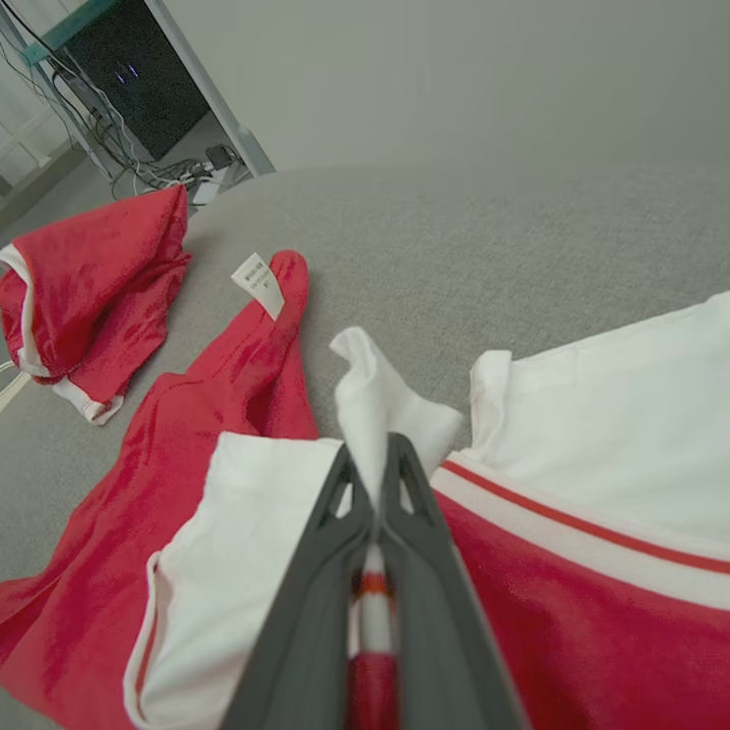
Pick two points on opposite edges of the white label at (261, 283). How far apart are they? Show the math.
Actual size ≈ 3.2 cm
Endpoints: (243, 265), (282, 304)
Apparent size = √((282 - 243)² + (304 - 265)²) = 55 px
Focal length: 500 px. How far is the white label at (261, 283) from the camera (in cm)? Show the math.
Distance = focal length · actual size / apparent size = 500 · 3.2 / 55 = 29.1 cm
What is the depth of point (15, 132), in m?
2.077
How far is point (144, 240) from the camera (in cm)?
37.8
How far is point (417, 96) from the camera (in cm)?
67.2
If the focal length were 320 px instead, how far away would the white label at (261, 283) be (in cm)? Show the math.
Distance = focal length · actual size / apparent size = 320 · 3.2 / 55 = 18.6 cm
